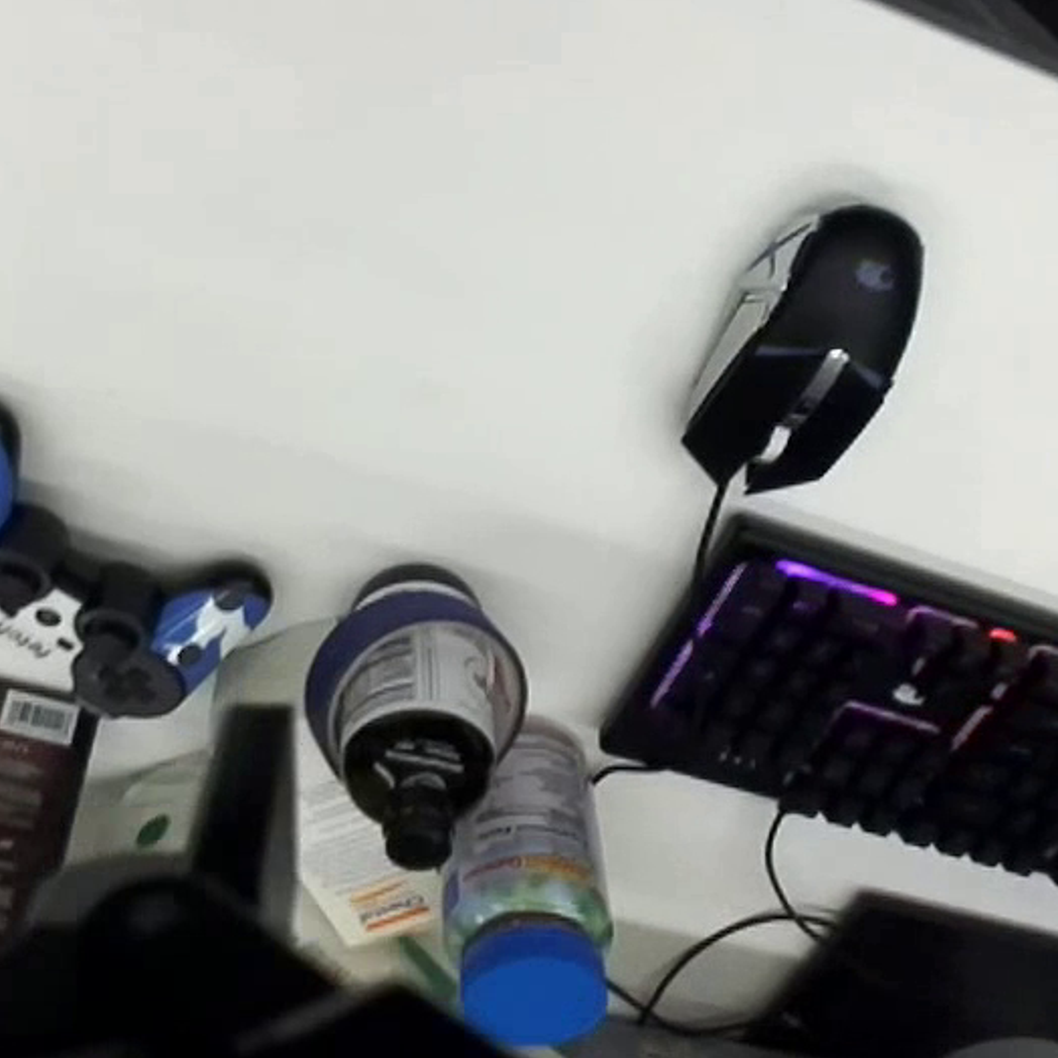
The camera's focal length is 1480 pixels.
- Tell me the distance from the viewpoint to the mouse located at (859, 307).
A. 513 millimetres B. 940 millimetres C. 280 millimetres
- A. 513 millimetres
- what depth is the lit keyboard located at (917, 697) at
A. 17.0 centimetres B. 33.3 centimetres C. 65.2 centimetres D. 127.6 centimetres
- C. 65.2 centimetres
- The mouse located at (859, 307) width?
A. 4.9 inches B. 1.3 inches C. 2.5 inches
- C. 2.5 inches
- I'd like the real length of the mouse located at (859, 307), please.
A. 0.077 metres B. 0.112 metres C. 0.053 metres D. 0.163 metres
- B. 0.112 metres
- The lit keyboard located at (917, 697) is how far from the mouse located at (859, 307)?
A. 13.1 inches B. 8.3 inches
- B. 8.3 inches
